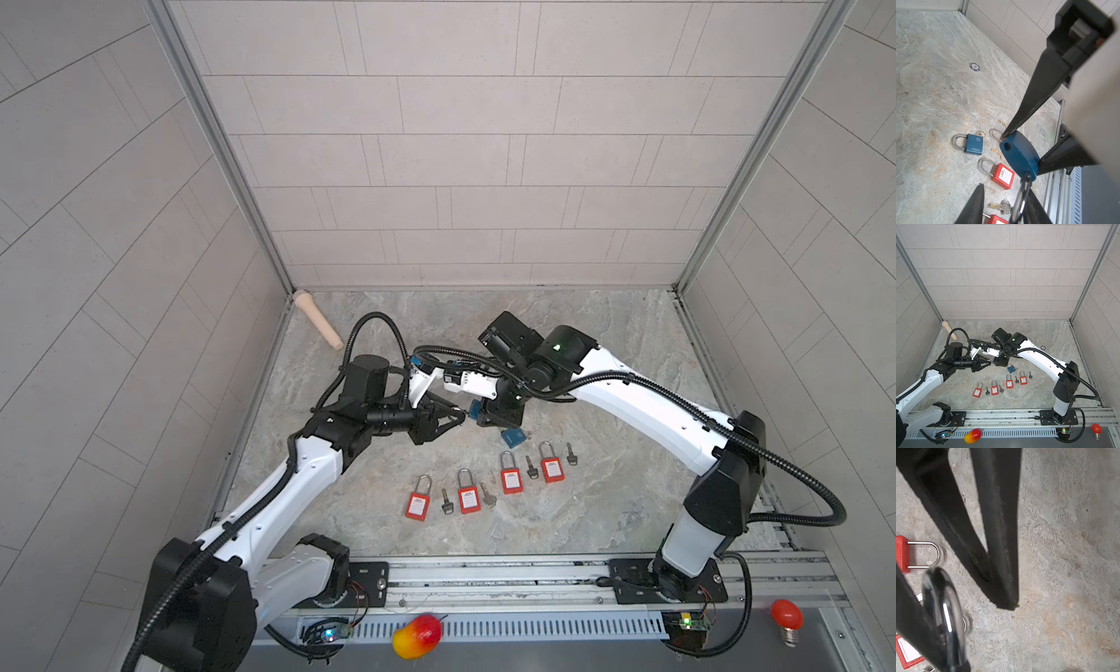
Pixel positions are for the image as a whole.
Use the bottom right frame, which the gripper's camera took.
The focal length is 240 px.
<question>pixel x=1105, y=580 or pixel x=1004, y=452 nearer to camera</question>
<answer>pixel x=1004, y=452</answer>
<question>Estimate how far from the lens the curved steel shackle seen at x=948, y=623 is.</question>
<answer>about 6.3 centimetres</answer>
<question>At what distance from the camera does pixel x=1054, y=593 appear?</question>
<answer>about 28.4 centimetres</answer>
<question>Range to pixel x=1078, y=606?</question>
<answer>about 28.3 centimetres</answer>
